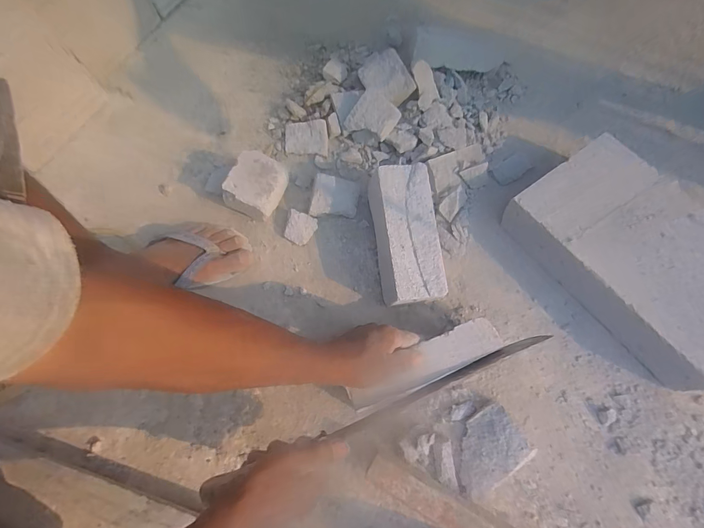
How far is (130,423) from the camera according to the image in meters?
0.496

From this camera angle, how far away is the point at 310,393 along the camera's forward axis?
1.661 ft

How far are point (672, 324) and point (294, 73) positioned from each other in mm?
729

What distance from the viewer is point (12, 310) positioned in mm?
189

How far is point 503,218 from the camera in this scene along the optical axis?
1.851 feet

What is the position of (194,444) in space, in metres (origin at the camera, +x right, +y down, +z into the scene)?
(-0.210, 0.241, 0.487)

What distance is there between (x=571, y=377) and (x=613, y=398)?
0.187 ft

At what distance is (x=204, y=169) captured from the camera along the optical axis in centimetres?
64.6

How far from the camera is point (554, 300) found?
1.787 ft

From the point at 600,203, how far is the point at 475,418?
349mm

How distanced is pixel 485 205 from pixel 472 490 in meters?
0.408

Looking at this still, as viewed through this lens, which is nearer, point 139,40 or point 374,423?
point 374,423

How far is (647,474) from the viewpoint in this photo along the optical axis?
462 mm

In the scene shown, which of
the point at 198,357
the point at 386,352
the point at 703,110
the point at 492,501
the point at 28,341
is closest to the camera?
the point at 28,341

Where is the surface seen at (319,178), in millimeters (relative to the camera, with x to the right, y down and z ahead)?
(-51, -134, 569)

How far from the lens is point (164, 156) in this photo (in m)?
0.660

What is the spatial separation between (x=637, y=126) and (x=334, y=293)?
2.055 ft

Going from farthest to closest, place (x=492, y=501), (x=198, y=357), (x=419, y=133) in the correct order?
(x=419, y=133) → (x=492, y=501) → (x=198, y=357)

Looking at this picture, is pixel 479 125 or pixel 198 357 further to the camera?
pixel 479 125

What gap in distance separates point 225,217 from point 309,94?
0.267m

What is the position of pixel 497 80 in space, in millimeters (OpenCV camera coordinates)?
(271, -342, 678)

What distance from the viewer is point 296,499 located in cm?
33.8

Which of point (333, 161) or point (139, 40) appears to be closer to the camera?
point (333, 161)
